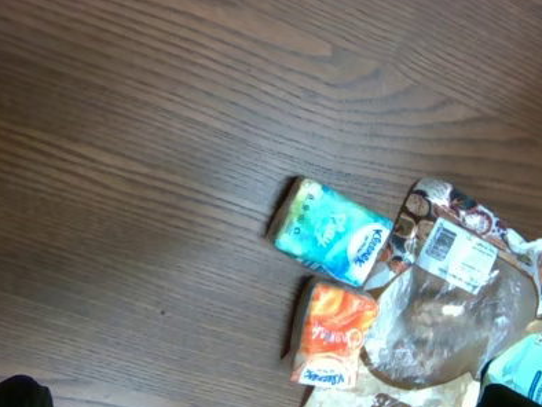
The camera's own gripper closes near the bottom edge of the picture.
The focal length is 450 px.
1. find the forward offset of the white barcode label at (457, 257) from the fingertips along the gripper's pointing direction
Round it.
approx. 22 centimeters
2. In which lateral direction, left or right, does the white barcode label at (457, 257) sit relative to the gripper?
right
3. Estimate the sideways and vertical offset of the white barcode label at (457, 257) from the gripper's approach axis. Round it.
right 14 centimeters; down 8 centimeters
